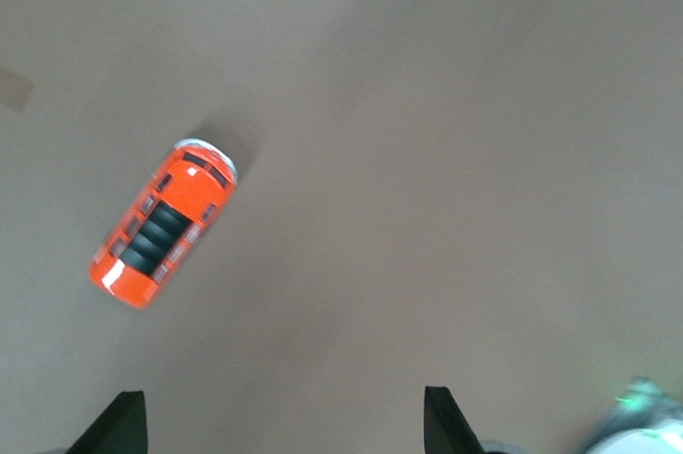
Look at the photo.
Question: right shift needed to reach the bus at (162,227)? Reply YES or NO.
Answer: NO

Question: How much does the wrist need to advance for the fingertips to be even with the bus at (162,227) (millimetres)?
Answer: roughly 154 mm

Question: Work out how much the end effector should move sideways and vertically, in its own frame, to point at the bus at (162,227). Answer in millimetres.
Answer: 93 mm to the left, then 44 mm up

